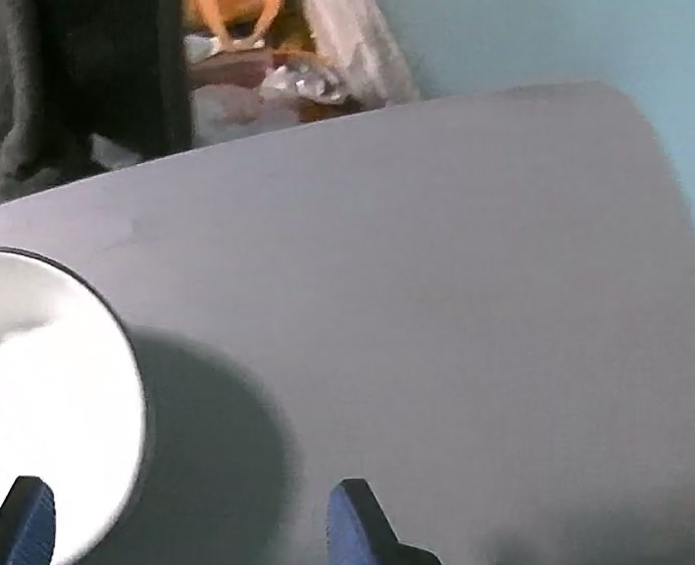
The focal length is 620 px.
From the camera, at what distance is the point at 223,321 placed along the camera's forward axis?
27.3 cm

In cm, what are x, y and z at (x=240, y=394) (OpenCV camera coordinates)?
(-4.7, 4.9, 26.7)

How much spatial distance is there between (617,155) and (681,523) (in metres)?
0.202

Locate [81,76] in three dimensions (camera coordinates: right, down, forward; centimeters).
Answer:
(-18.3, -15.3, 40.2)

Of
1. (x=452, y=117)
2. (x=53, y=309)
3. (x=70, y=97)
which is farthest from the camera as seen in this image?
(x=70, y=97)

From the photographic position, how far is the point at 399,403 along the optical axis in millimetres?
278

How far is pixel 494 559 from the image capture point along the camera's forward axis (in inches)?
10.52

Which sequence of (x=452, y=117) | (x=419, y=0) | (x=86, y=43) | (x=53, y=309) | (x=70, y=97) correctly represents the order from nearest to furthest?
(x=53, y=309) < (x=452, y=117) < (x=86, y=43) < (x=70, y=97) < (x=419, y=0)

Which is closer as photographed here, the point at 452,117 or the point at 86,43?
the point at 452,117

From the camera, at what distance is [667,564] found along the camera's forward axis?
28.1 centimetres

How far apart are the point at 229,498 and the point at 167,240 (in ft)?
0.395

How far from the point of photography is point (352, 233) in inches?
11.54

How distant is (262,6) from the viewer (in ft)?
2.624

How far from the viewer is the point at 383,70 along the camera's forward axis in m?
0.674

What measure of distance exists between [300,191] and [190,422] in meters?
0.119

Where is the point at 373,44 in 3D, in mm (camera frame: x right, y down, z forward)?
(39, -268, 672)

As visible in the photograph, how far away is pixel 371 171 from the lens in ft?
0.992

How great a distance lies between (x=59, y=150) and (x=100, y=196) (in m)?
0.248

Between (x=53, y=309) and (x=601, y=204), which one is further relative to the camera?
(x=601, y=204)

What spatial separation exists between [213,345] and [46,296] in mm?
87

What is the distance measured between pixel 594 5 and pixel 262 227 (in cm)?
21.4

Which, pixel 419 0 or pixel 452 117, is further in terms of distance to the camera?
pixel 419 0

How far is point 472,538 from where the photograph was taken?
0.268 metres
